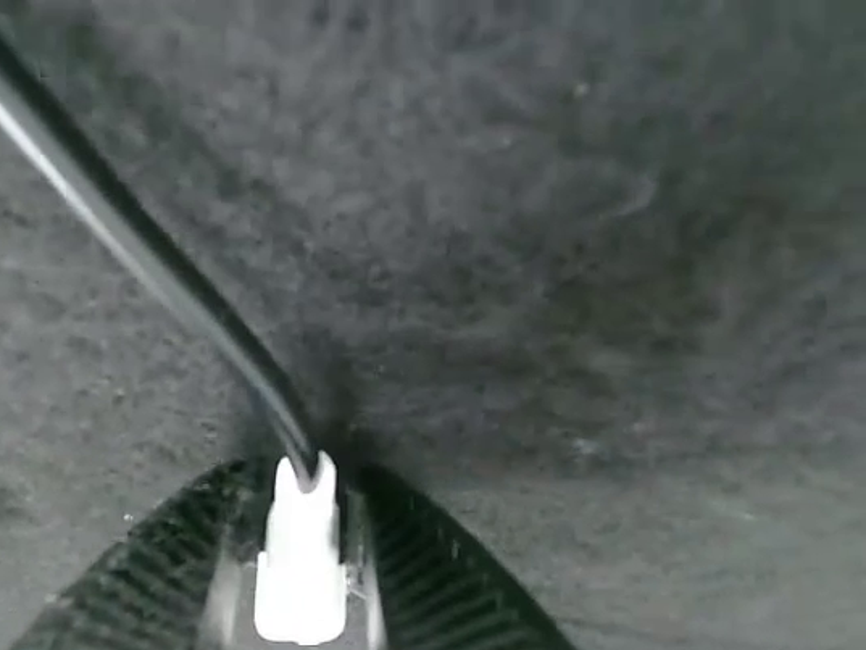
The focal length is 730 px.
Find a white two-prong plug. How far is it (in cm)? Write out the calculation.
Pixel: (299, 565)
Edges: (265, 547), (339, 551)
Apparent size = √((339 - 265)² + (551 - 547)²) = 74 px
Real size ≈ 1.2 cm
Distance from the camera = focal length × real size / apparent size = 730 × 1.2 / 74 = 11.8 cm
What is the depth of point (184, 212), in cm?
8.0
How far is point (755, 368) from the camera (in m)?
0.092
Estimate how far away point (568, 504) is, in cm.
12.3
